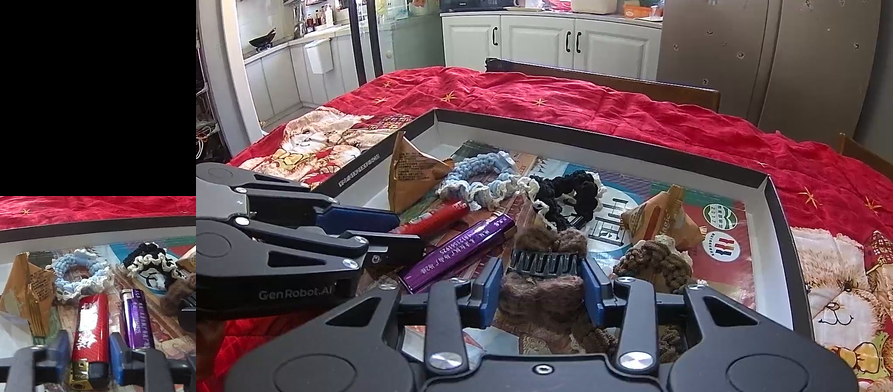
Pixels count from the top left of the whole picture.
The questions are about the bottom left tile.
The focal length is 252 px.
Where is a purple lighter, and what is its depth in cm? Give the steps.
Pixel: (137, 320)
Edges: (123, 320), (149, 317)
Apparent size = √((149 − 123)² + (320 − 317)²) = 26 px
Physical size ≈ 2.0 cm
Depth = focal length × physical size ÷ apparent size = 252 × 2.0 ÷ 26 = 19.4 cm
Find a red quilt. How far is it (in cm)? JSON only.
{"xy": [60, 207], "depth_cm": 40.8}
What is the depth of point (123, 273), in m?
0.254
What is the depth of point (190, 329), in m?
0.177
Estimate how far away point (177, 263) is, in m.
0.265
